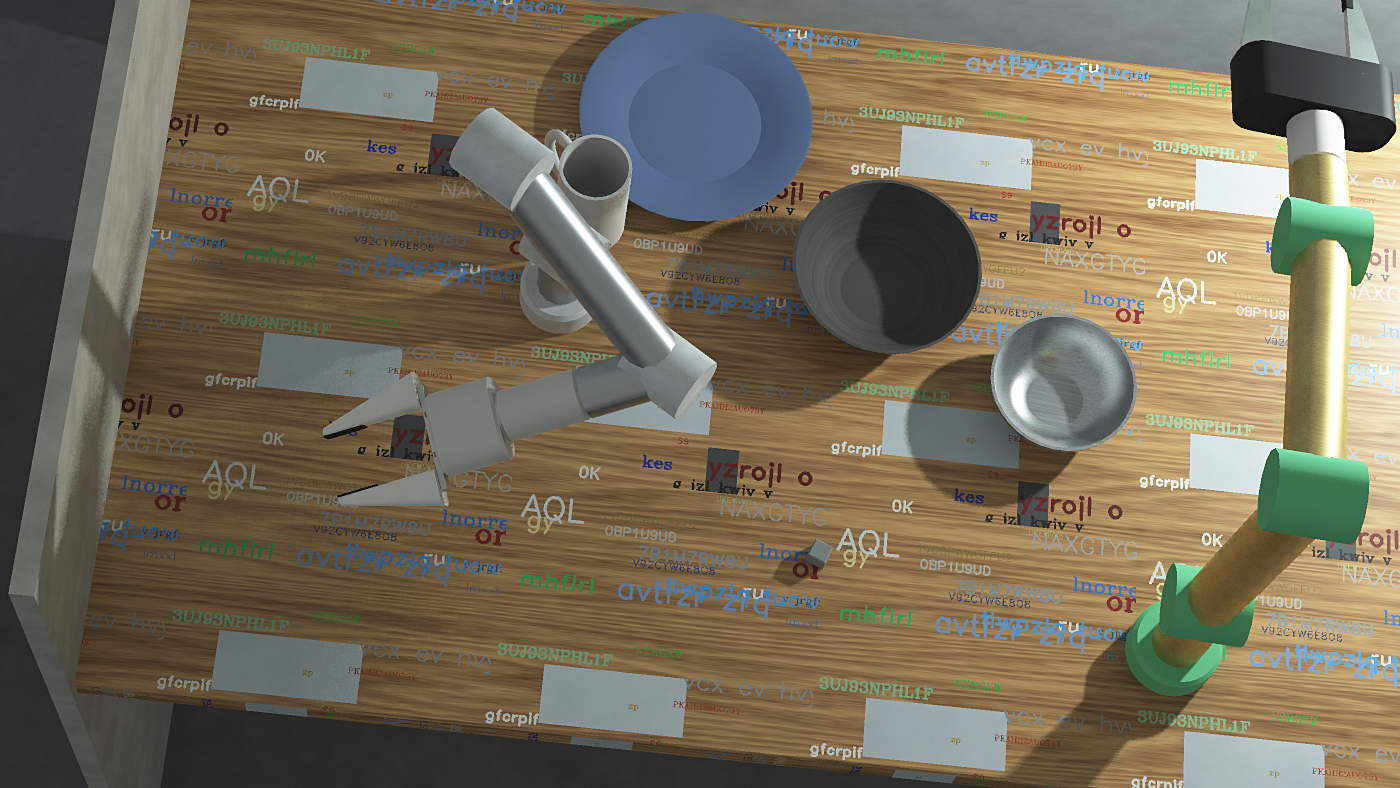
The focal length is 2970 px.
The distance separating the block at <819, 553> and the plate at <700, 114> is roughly 0.45 m.
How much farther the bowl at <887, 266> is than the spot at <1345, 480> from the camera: 0.58 m.
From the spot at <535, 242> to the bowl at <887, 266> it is 0.55 m.
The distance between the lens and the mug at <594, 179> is 2.76 m.
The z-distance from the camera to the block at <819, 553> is 2.65 m.
